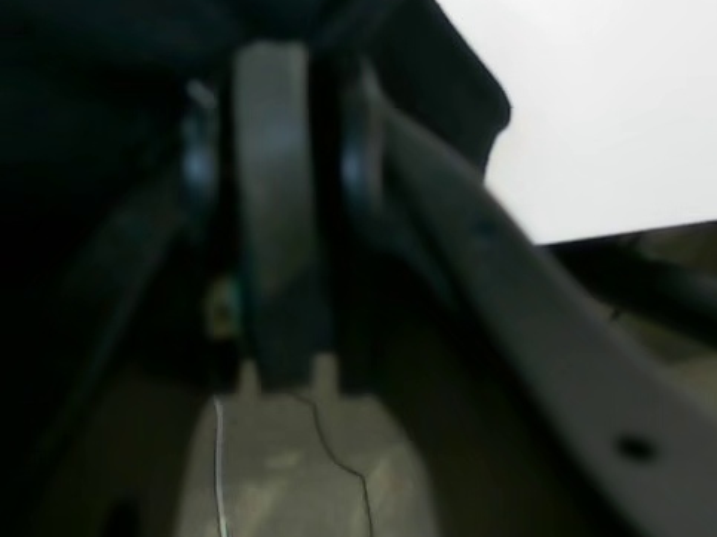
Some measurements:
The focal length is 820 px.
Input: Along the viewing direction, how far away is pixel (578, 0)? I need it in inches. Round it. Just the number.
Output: 8
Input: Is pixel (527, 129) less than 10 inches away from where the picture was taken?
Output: Yes.
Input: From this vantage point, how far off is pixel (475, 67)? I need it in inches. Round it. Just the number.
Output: 7
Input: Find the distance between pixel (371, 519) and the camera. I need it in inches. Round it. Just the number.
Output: 46
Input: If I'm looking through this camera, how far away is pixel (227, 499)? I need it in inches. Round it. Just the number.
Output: 42
